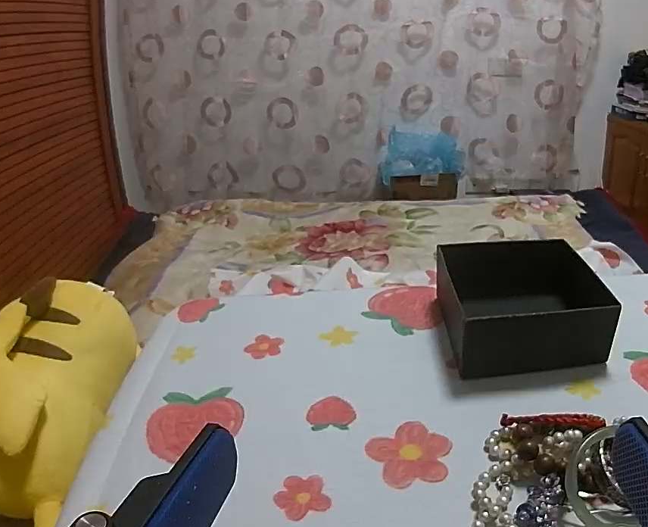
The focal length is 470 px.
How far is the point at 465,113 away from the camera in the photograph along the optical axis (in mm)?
2075

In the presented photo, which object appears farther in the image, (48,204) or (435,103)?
(435,103)

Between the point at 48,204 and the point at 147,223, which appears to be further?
the point at 147,223

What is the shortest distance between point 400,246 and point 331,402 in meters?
0.944

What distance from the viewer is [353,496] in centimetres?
25.7

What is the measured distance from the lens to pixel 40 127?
90.5 centimetres

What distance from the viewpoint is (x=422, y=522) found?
0.232 metres

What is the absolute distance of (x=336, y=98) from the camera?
2.082 metres

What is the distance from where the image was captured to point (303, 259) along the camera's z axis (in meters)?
1.239

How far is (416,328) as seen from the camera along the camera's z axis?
40.7 centimetres

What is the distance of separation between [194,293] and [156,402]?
69.7 centimetres

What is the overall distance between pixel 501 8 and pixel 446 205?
1152 mm

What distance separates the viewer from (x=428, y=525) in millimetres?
229

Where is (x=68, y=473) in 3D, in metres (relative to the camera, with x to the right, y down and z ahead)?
(-0.339, 0.250, 0.484)

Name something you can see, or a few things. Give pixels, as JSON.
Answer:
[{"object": "yellow plush toy", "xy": [26, 393]}, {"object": "black box", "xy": [527, 304]}]

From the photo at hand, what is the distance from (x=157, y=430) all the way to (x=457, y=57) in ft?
6.886

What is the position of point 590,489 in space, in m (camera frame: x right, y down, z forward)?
(0.148, 0.131, 0.212)

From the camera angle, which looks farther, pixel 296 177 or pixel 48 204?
pixel 296 177
